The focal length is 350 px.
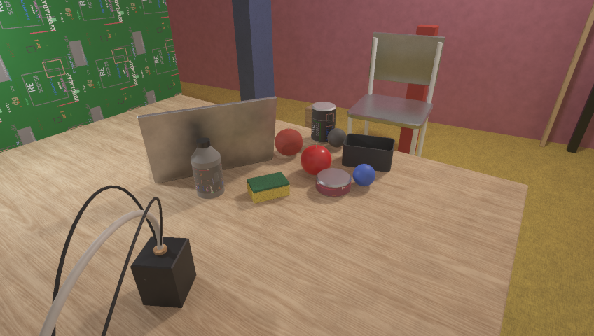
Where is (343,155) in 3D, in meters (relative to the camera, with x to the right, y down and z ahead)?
(0.125, -0.035, 0.927)

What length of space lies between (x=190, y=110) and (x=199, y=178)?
0.153m

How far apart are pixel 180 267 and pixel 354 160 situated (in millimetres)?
540

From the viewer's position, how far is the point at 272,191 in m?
0.792

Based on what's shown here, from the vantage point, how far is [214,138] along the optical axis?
0.842 metres

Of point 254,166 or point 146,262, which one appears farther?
point 254,166

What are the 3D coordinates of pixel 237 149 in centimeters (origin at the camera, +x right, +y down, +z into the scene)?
(-15.5, -4.8, 89.4)

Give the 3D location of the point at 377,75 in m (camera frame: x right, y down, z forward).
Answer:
(0.520, -0.602, 2.240)

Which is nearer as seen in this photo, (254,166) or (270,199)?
(270,199)

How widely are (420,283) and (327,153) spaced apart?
0.389 metres

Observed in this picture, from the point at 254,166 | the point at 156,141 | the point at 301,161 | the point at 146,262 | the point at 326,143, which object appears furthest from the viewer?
the point at 326,143

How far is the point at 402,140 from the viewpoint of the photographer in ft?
8.078

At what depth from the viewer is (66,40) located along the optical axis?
1080mm

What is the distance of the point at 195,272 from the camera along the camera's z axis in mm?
598

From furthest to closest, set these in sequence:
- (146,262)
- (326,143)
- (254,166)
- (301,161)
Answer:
(326,143)
(254,166)
(301,161)
(146,262)

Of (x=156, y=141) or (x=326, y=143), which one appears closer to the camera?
(x=156, y=141)

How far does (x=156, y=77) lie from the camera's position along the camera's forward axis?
1.375 m

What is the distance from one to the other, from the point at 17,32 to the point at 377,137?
41.57 inches

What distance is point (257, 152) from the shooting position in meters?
0.929

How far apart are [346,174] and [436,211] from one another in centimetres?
21.6

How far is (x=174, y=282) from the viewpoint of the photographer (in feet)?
1.691

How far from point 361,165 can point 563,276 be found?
4.383 ft

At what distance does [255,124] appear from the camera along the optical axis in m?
0.863
